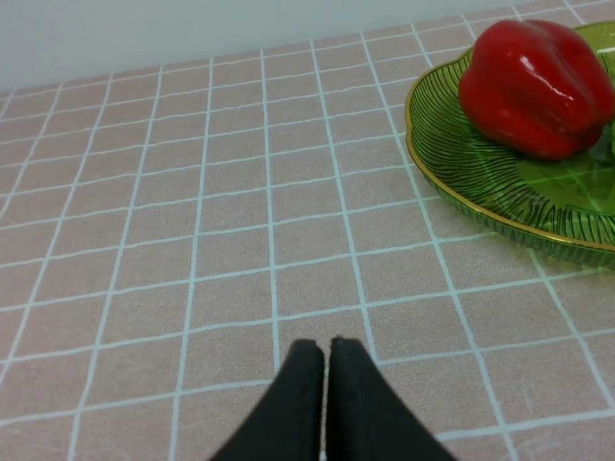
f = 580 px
Query: How far is it from the point at [65, 145] over to the point at [576, 343] in millimeters? Use a full sentence.
Result: In the real scene, the point at [65, 145] and the point at [576, 343] are separated by 385 mm, point to point.
Query: Please tell me whether the point at [588, 298] or the point at [114, 211] is farther from the camera. Use a full sentence.
Result: When the point at [588, 298] and the point at [114, 211] are compared by camera distance, the farther is the point at [114, 211].
Query: Tell me the distance between the camera and the point at [65, 145]. Report lengths in millimeters. Use a full sentence.
Result: From the viewpoint of this photo, the point at [65, 145] is 456 mm away.
Query: Between the point at [114, 211] and the point at [339, 422], how far is it in millimeters? Use a full sentence.
Result: The segment joining the point at [339, 422] and the point at [114, 211] has a length of 326 mm.
Query: What's nearer the camera in this picture, the point at [385, 113] or the point at [339, 422]? Use a full sentence.
Result: Of the point at [385, 113] and the point at [339, 422], the camera is closer to the point at [339, 422].
